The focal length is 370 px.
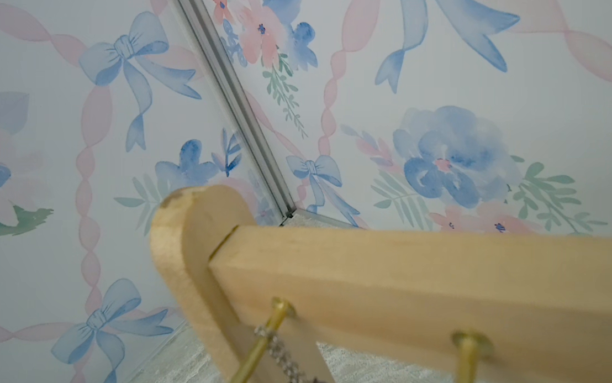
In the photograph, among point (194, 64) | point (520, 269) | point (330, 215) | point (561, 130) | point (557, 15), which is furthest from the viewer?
point (330, 215)

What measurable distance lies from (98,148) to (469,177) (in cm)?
53.2

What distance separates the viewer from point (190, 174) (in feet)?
2.224

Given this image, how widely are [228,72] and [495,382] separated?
666 mm

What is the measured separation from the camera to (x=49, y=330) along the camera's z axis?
0.568m

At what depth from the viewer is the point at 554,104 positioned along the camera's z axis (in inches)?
13.28

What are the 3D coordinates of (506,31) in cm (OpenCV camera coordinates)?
(18.2, -13.6, 33.2)

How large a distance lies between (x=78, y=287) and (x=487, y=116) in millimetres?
617

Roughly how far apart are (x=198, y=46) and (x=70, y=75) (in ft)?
0.668

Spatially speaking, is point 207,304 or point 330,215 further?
point 330,215

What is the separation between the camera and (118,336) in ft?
2.098

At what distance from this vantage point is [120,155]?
0.595 metres

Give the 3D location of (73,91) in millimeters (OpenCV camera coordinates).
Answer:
(-332, -134, 539)

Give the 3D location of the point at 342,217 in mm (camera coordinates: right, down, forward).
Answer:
(69, 45, 700)

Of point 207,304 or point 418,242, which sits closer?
point 418,242

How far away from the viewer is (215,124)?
695 millimetres

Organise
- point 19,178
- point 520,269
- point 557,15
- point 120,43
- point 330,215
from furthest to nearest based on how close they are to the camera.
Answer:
1. point 330,215
2. point 120,43
3. point 19,178
4. point 557,15
5. point 520,269

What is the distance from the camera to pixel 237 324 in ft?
0.331

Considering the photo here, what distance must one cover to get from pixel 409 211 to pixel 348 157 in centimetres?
12.3

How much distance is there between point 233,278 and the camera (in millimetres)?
92

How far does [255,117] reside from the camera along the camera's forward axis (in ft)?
2.339

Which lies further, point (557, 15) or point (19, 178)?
point (19, 178)

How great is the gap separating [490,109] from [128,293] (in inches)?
23.82
